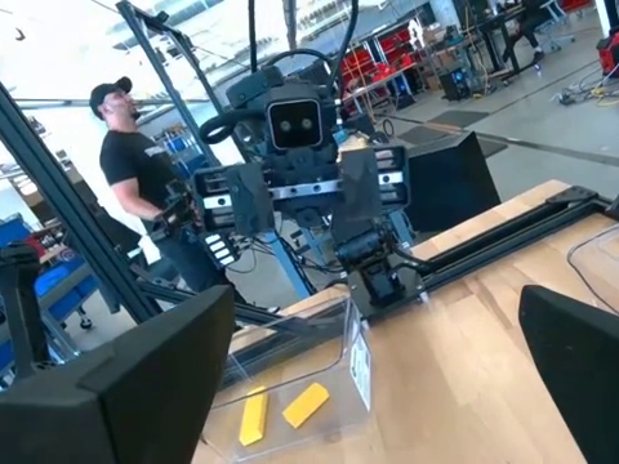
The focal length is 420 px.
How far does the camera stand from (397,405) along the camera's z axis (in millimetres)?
497

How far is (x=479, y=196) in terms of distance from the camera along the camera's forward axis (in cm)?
249.7

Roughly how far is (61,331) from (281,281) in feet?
6.55

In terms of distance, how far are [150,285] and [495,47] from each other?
226.02 inches

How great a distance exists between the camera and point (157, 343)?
0.237 ft

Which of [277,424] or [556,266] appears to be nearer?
[277,424]

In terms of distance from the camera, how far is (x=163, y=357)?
0.07 meters

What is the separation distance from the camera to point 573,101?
397.2 centimetres

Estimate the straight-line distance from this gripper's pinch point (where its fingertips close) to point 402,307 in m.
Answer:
0.59

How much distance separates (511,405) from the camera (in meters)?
0.41

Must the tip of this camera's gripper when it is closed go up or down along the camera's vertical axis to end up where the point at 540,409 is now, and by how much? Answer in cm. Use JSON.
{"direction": "down", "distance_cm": 15.7}

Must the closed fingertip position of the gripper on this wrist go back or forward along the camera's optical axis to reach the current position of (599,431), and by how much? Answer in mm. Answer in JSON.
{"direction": "back", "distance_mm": 33}

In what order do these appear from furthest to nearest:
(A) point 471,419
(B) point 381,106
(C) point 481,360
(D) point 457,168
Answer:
(B) point 381,106 → (D) point 457,168 → (C) point 481,360 → (A) point 471,419

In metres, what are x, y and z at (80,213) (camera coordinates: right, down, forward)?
(-0.336, -0.028, 0.645)

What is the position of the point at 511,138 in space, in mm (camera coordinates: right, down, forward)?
(1958, -907, 3887)

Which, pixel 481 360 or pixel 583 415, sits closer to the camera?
pixel 583 415

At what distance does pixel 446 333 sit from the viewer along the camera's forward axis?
0.56 meters

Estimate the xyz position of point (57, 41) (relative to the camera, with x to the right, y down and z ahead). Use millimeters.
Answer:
(-2496, -1893, 4344)

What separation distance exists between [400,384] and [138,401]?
511 mm

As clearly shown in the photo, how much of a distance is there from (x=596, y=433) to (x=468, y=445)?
382mm

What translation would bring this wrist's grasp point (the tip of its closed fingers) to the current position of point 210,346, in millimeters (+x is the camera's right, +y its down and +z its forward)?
(-41, 6, -18)

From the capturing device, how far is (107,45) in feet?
14.82

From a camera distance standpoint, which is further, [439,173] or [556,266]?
[439,173]

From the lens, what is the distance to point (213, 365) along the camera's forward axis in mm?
92

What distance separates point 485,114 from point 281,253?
3.89 meters

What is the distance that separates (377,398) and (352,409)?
0.04 meters

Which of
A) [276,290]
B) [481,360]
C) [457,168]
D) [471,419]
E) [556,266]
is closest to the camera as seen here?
[471,419]
